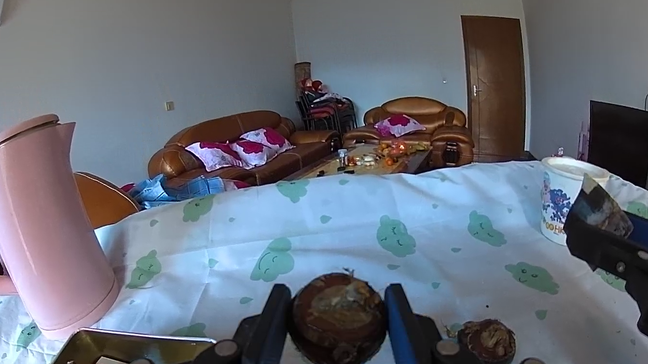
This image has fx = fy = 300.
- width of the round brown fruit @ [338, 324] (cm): 3.6
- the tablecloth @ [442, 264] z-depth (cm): 29.1
